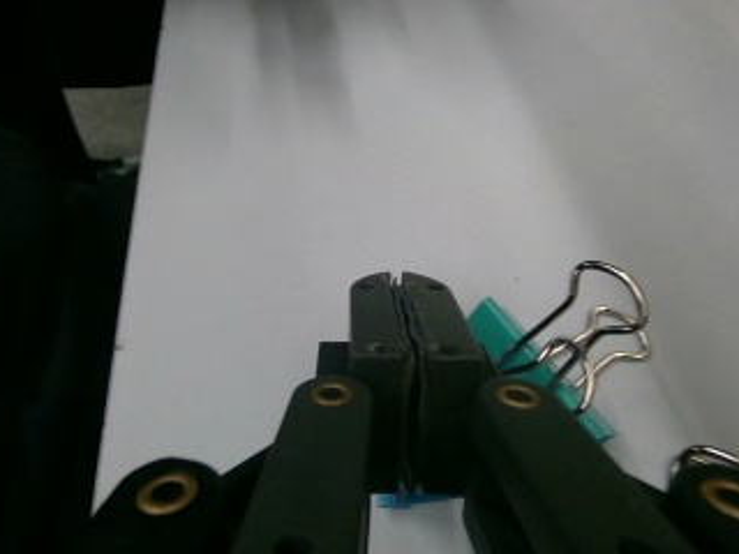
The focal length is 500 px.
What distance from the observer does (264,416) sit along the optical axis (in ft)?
0.473

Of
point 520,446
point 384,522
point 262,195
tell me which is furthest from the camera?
point 262,195

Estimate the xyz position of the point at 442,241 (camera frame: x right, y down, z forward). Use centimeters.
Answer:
(2.4, -1.2, 17.0)

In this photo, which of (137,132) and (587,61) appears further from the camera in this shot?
(137,132)

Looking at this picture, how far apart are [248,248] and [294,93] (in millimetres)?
88

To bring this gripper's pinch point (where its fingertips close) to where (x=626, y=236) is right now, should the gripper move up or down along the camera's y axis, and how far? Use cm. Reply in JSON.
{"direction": "up", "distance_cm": 1.9}

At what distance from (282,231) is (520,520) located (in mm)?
142

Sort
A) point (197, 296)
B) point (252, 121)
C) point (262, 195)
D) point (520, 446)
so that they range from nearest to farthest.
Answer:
point (520, 446)
point (197, 296)
point (262, 195)
point (252, 121)

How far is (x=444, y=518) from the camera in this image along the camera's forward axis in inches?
4.86

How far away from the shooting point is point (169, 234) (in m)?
0.190

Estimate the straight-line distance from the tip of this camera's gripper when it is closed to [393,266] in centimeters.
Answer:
5.6

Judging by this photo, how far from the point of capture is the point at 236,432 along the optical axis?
0.467 feet

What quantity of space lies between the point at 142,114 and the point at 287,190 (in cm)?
141.9

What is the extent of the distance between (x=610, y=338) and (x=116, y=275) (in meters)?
0.253

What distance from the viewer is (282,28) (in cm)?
25.9

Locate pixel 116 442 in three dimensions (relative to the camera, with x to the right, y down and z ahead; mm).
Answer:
(-75, 49, 145)

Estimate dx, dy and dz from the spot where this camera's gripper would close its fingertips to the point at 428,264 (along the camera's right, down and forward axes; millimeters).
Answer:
(16, -11, 54)

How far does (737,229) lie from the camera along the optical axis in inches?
6.21

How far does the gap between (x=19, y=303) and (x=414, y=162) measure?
0.609 feet

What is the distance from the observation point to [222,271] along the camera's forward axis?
176 millimetres

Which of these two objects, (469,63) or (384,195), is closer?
(384,195)

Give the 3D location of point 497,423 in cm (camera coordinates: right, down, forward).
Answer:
(1.7, 1.9, 6.6)

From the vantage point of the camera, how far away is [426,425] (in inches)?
3.07

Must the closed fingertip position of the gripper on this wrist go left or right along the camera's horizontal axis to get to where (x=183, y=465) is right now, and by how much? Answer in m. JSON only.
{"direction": "left", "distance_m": 0.025}

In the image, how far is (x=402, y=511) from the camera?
11.6 centimetres

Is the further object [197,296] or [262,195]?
[262,195]

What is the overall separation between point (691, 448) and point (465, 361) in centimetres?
7.9
